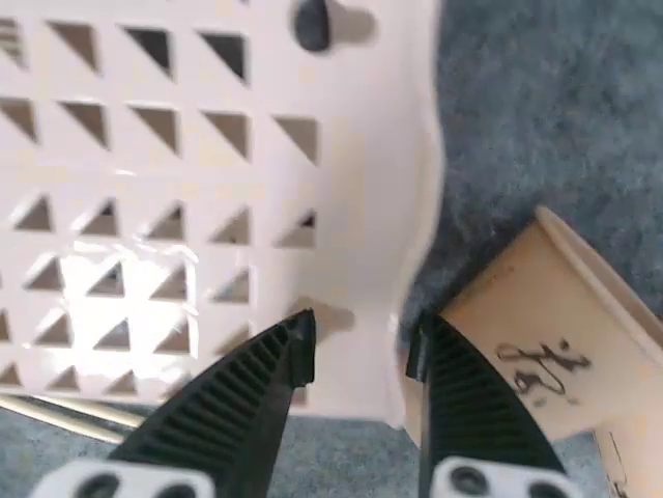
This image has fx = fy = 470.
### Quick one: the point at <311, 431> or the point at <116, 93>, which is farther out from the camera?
The point at <311, 431>

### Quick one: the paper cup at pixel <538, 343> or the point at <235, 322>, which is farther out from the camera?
The point at <235, 322>

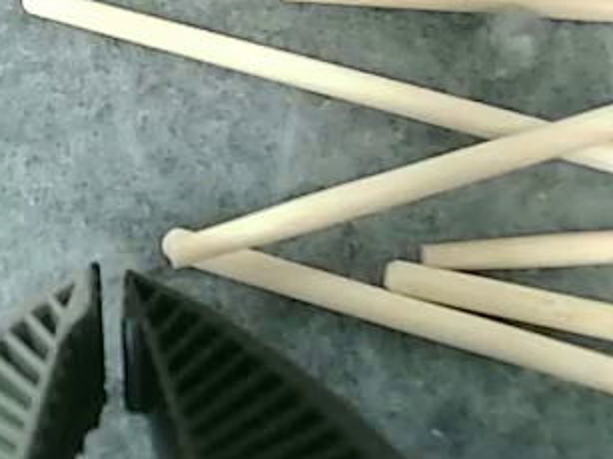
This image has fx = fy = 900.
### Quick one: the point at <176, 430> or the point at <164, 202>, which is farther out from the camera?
The point at <164, 202>

